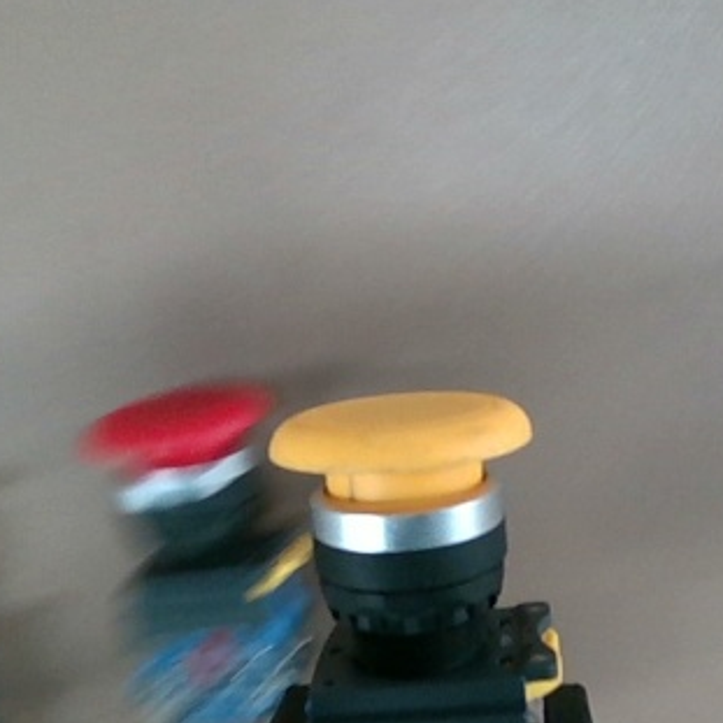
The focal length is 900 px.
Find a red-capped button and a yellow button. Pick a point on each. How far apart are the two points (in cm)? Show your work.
Red-capped button: pixel (196, 424), depth ≈ 20.6 cm
Yellow button: pixel (407, 445), depth ≈ 13.4 cm
Difference in the image plane ≈ 5.5 cm
Depth difference = 20.6 - 13.4 = 7.2 cm
Total distance = sqrt(difference in the image plane^2 + depth difference^2) = sqrt(5.5^2 + 7.2^2) = 9.1 cm
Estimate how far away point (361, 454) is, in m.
0.133
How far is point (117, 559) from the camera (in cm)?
23.7
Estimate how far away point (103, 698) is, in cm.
24.6
